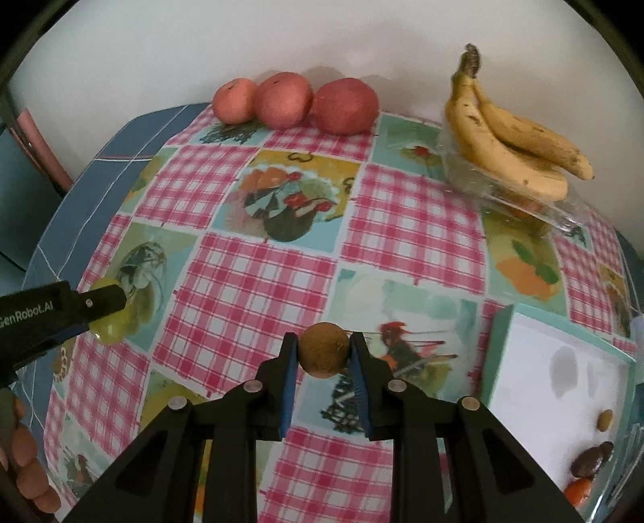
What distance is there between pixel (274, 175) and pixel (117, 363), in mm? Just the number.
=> 243
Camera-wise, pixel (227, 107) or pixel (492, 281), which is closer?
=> pixel (492, 281)
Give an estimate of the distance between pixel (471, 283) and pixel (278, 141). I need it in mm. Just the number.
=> 259
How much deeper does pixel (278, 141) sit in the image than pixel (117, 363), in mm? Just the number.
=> 103
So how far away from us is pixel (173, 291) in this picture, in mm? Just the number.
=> 190
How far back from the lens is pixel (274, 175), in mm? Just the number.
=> 233
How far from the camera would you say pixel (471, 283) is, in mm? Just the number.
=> 177
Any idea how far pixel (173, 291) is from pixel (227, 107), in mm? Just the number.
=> 250
